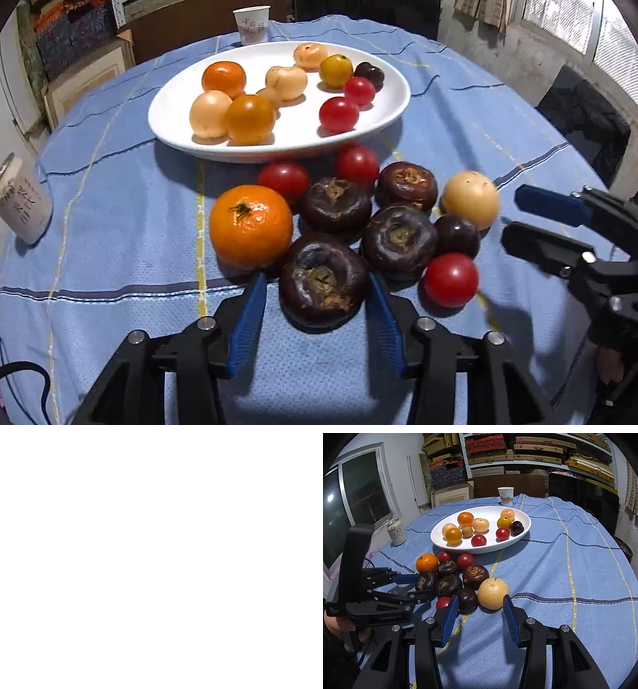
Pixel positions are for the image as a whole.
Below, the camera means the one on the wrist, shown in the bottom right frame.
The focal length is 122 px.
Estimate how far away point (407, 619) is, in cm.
11.1
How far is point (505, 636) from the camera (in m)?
0.124
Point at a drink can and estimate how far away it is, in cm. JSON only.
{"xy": [396, 532], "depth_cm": 33.9}
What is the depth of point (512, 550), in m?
0.242
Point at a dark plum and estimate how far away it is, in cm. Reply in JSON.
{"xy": [467, 599], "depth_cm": 15.0}
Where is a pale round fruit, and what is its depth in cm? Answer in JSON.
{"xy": [493, 593], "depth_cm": 14.1}
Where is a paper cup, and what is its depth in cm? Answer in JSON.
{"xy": [506, 495], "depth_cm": 45.5}
